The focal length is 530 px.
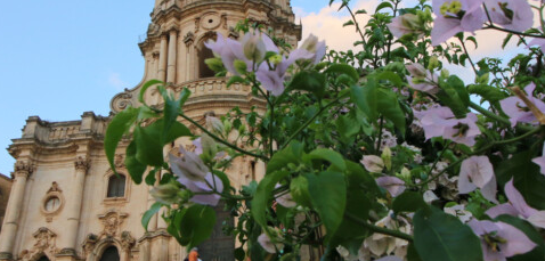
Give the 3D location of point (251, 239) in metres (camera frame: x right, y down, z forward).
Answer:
(-0.09, 0.41, 2.03)

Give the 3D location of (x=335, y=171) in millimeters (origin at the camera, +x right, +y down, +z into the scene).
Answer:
(147, 96, 1281)

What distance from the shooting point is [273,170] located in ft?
4.40

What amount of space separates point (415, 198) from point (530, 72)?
2.69m

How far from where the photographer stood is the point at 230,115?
8.92ft

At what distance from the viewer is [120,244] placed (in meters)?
20.2

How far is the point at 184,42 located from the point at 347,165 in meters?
23.9

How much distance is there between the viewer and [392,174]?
1890mm

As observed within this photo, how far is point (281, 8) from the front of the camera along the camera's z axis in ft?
89.1

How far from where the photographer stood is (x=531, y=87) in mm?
3484

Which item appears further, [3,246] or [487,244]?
[3,246]

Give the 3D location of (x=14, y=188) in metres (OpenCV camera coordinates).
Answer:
(-11.11, 2.49, 21.88)

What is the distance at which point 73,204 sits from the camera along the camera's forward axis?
69.8 feet

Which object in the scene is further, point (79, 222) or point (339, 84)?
point (79, 222)

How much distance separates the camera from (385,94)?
63.4 inches

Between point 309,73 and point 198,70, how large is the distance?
22.7m

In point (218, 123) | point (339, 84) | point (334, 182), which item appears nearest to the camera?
point (334, 182)

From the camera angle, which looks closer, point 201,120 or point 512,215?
point 512,215

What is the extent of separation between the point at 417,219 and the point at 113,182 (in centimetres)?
2210

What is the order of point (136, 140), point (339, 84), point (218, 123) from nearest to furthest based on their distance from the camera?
point (136, 140) → point (218, 123) → point (339, 84)

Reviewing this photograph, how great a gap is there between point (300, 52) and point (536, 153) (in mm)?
759

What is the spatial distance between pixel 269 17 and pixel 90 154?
10526 mm

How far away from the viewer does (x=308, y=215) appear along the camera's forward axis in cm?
206
